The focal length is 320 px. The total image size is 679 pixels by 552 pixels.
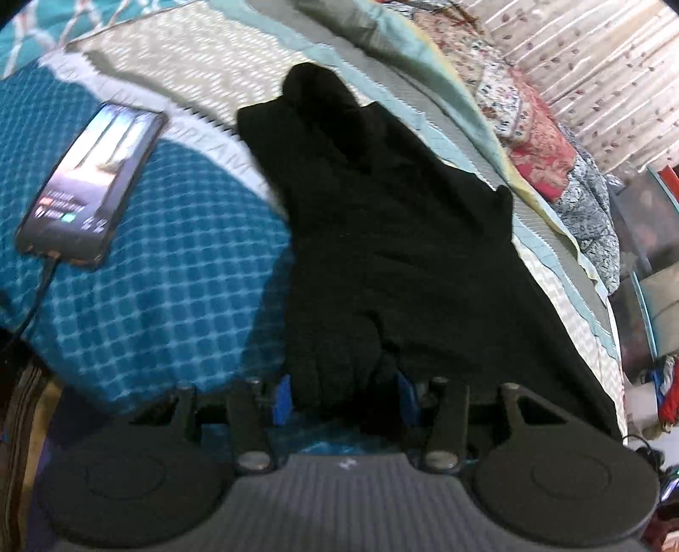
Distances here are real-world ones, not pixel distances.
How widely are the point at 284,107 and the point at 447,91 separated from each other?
0.493m

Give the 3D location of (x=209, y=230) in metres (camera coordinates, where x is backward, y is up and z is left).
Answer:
(-0.194, 0.040, 0.092)

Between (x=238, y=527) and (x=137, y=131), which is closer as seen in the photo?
(x=238, y=527)

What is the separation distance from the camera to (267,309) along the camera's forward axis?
19.3 cm

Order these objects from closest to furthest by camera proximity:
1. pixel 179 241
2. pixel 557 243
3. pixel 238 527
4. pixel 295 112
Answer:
pixel 238 527, pixel 179 241, pixel 295 112, pixel 557 243

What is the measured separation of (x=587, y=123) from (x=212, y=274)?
1.690 meters

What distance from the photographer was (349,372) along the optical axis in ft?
0.455

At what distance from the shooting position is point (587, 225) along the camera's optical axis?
2.613 feet

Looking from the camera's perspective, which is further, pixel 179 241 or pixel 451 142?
pixel 451 142

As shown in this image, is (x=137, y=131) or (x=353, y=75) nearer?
(x=137, y=131)

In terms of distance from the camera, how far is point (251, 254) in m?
0.202

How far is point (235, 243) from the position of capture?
200 millimetres

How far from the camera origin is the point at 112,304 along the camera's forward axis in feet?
0.488

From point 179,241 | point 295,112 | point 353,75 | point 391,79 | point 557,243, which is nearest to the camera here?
point 179,241

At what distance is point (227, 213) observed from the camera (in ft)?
0.685

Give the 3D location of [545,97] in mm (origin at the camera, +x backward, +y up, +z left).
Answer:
(-1026, 880, -904)

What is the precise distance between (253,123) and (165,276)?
0.532 feet

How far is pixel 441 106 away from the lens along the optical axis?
0.575 m

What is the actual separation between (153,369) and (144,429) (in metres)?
0.108

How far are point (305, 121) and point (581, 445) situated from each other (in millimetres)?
274

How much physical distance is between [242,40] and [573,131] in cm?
152.3

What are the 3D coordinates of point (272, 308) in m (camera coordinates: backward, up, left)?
(-0.195, -0.012, 0.047)

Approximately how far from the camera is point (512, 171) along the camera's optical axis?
0.631m
